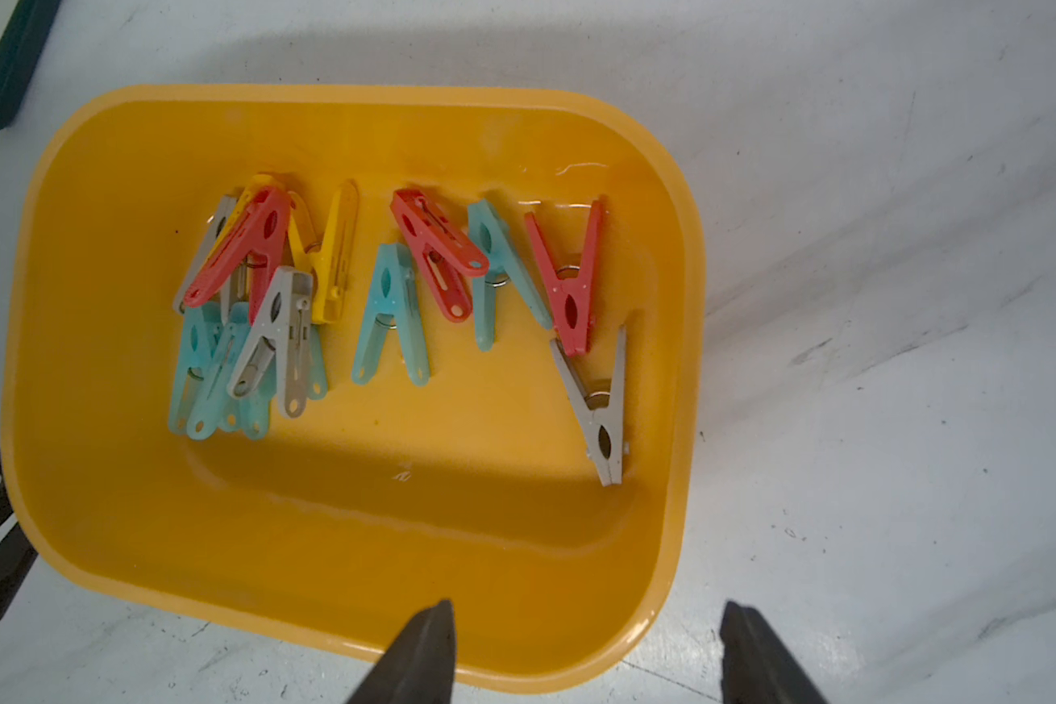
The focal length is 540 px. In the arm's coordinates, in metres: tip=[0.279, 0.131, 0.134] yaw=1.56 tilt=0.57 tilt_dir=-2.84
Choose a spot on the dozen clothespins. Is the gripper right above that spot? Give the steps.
Dozen clothespins: at (387, 298)
Going straight down, the gripper lands at: (649, 498)
Offset right in the picture ≈ -0.108 m
Offset up in the picture ≈ 0.071 m
Picture right, in the arm's axes = (cos(yaw), sin(yaw)) = (cos(1.56), sin(1.56)) = (0.011, 1.000)
Picture up, in the arm's axes = (-sin(yaw), cos(yaw)) = (-1.000, 0.011)
Move = offset right × picture right + offset up × picture up = -0.108 × (0.011, 1.000) + 0.071 × (-1.000, 0.011) = (-0.072, -0.107) m
Goal = tip + move = (0.279, 0.131) + (-0.072, -0.107) = (0.207, 0.024) m
Length of the move = √((-0.072)² + (-0.107)²) = 0.129 m
Lined up (within 0.02 m)? 0.129 ≥ 0.02, so no
